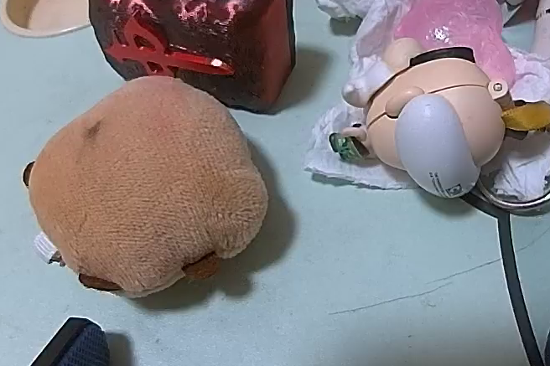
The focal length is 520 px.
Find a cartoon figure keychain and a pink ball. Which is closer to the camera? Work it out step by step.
Cartoon figure keychain: pixel (433, 116), depth ~ 10.6 cm
Pink ball: pixel (463, 24), depth ~ 14.9 cm
Compare the depths: 10.6 < 14.9
Answer: cartoon figure keychain
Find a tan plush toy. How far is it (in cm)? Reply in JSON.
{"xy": [153, 192], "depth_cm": 9.7}
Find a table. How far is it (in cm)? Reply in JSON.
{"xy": [329, 292], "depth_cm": 11.8}
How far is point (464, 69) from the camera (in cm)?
11.2
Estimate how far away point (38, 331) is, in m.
0.111
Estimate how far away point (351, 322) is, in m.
0.114
